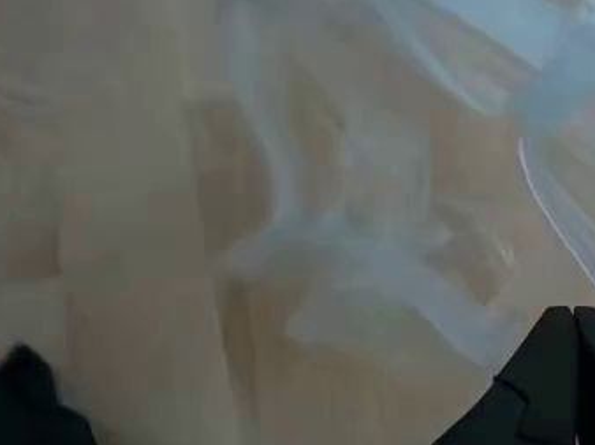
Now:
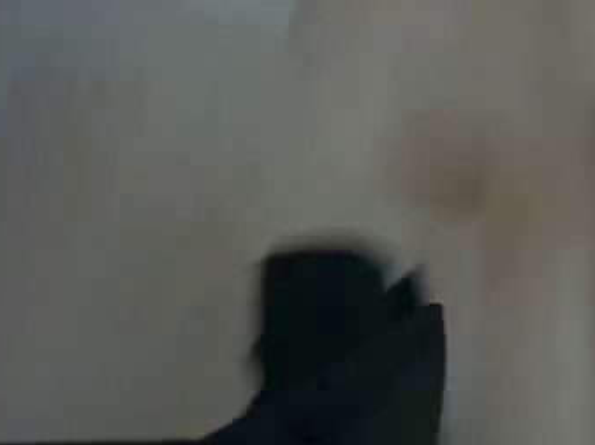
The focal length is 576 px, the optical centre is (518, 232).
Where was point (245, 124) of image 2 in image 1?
out of view
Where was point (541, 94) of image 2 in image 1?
[120, 130]
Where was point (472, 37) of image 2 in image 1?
[13, 87]
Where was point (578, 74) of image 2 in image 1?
[166, 97]
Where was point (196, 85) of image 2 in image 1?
out of view
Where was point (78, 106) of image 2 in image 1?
out of view
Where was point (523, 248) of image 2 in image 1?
[121, 309]
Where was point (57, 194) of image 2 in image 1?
out of view
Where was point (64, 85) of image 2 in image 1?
out of view
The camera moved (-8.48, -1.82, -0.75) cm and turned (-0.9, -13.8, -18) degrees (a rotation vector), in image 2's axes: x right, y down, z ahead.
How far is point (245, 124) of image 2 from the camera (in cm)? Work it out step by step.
Match in image 1: out of view, so can't triangulate
Depth ≈ 21.1 cm
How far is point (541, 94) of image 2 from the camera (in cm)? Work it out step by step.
Match in image 1: (120, 130)
Lens distortion: small
With the camera's turn undone = (120, 130) rotated by (0.9, 13.8, 18) degrees = (340, 48)
Disparity in x = 340 - 541 = -201 px
Pixels from centre = 340 - 518 = -178 px
Depth = (focal length · move right - pixels from centre · move ahead) / disparity = (576 · (-8.48) - (-178) · (-0.75)) / (-201) = (-4884.48 - 133.5) / (-201) = -5017.98 / (-201) = 25.0 cm
